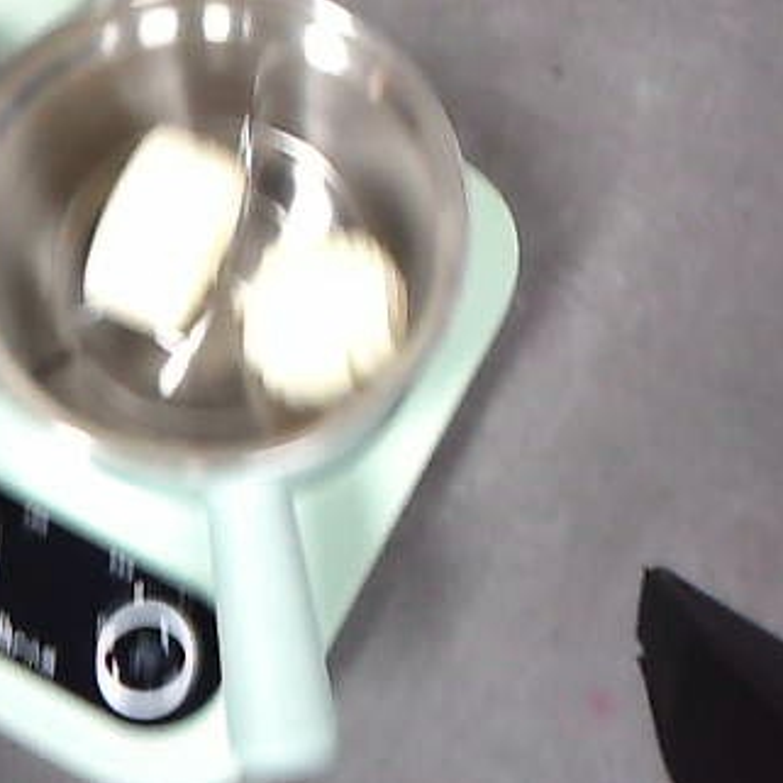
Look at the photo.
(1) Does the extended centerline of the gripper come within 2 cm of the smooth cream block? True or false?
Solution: false
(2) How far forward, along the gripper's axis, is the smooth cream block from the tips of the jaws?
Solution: 21.7 cm
